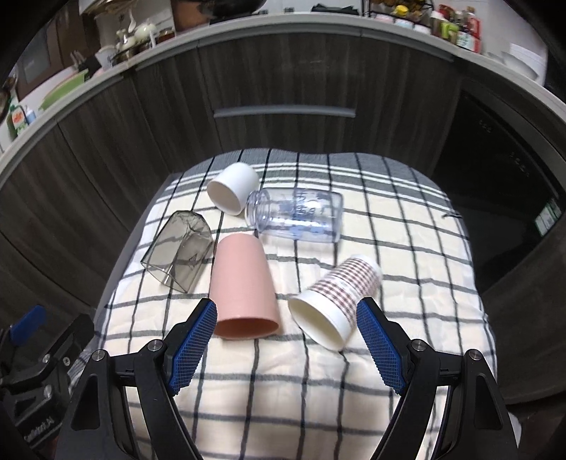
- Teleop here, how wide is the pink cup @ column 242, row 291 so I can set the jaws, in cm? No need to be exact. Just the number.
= 7
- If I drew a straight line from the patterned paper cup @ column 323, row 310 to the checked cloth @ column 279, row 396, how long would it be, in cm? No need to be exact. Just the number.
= 11
